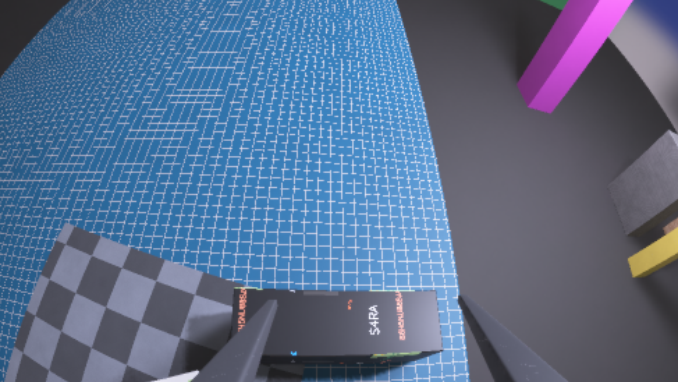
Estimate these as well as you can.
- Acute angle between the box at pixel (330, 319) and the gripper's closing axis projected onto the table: 2 deg
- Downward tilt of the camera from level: 55 deg
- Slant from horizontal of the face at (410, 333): 0 deg
